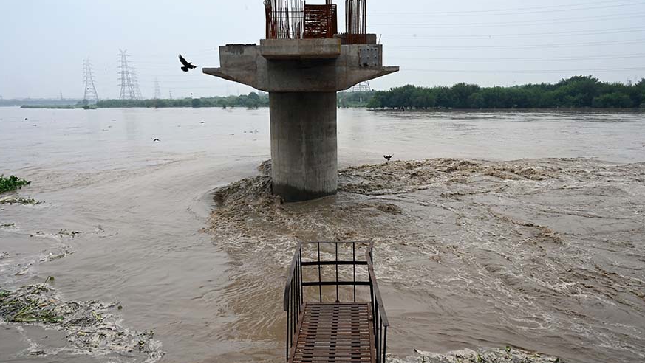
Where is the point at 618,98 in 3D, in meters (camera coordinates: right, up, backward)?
(37.06, 10.40, -56.81)

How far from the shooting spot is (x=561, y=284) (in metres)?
8.32

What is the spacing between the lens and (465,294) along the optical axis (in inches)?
316

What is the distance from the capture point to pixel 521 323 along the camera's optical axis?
695 cm

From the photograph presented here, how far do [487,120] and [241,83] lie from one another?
41646mm

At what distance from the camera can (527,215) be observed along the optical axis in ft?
41.6

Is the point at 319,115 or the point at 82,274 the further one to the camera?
the point at 319,115

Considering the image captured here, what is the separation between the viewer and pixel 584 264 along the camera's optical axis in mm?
9283

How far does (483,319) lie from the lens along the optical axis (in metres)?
7.09

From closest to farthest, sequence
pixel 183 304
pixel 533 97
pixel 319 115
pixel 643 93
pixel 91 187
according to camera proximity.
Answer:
1. pixel 183 304
2. pixel 319 115
3. pixel 91 187
4. pixel 643 93
5. pixel 533 97

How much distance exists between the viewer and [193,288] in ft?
28.4

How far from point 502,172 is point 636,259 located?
29.7 feet

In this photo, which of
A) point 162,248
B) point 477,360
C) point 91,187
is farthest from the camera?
point 91,187

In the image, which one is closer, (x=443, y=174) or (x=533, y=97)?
(x=443, y=174)

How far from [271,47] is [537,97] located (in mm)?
65180

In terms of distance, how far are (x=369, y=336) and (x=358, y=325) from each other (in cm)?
27

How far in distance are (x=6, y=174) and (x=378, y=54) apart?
62.0ft

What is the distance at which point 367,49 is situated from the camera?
12.8 meters

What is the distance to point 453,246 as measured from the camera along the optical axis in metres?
10.4

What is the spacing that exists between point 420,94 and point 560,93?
20702 millimetres

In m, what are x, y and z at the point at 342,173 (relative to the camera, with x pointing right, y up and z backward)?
(0.80, 0.31, -18.28)

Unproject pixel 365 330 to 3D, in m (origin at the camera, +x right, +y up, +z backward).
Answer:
(0.47, -1.65, -5.04)

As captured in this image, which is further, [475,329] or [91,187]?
[91,187]
